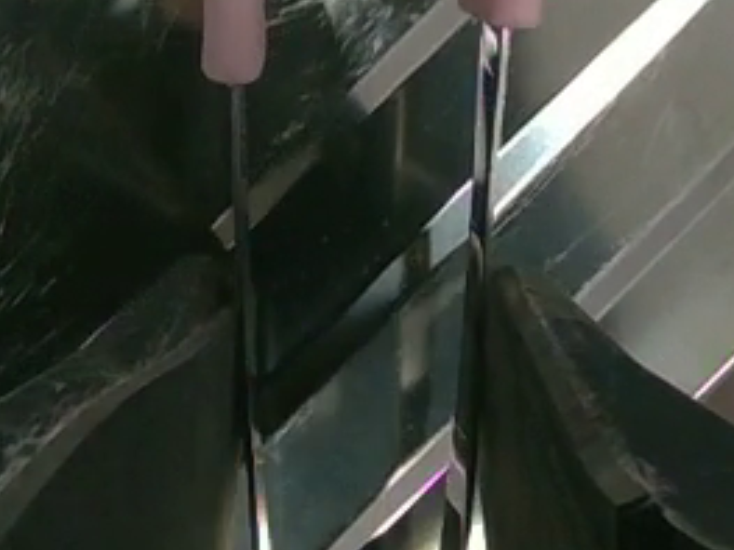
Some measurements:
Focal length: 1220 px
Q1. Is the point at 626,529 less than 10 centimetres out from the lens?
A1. Yes

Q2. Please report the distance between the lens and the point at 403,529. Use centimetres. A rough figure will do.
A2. Around 17 centimetres

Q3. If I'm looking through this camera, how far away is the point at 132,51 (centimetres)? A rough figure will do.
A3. Around 14 centimetres

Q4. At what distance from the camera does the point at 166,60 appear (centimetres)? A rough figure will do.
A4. Around 14 centimetres

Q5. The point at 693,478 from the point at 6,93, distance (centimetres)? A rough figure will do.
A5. Around 9 centimetres

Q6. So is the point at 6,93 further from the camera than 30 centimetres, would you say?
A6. No

